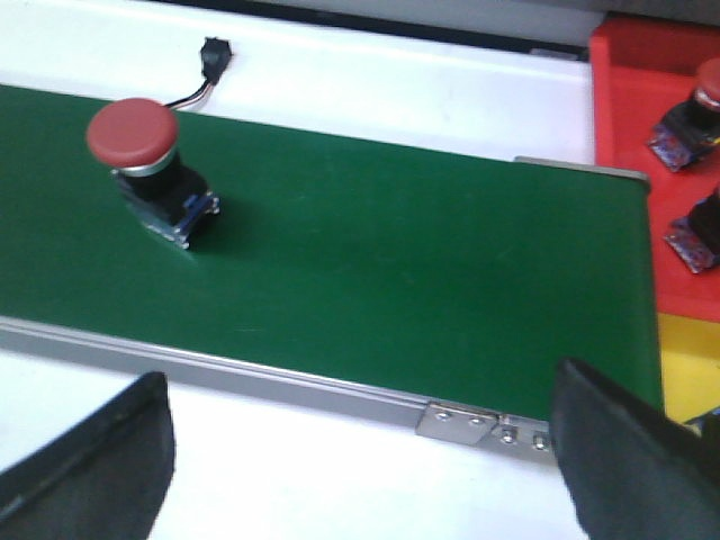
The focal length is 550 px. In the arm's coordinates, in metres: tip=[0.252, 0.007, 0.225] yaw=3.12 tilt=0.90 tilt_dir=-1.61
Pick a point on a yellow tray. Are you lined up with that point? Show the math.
Yellow tray: pixel (689, 360)
Where the gripper would land, going straight down: (363, 520)
Error right in the image ≈ 0.199 m
Error up in the image ≈ 0.085 m
Image right, in the arm's axes = (cos(yaw), sin(yaw)) = (cos(3.12), sin(3.12)) = (-1.000, 0.022)
Image up, in the arm's axes = (-sin(yaw), cos(yaw)) = (-0.022, -1.000)
Move = error right × image right + error up × image up = 0.199 × (-1.000, 0.022) + 0.085 × (-0.022, -1.000) = (-0.201, -0.081) m
Goal = tip + move = (0.252, 0.007) + (-0.201, -0.081) = (0.051, -0.074) m
Distance to move = √((-0.201)² + (-0.081)²) = 0.217 m
Lined up (within 0.02 m)? 0.217 ≥ 0.02, so no
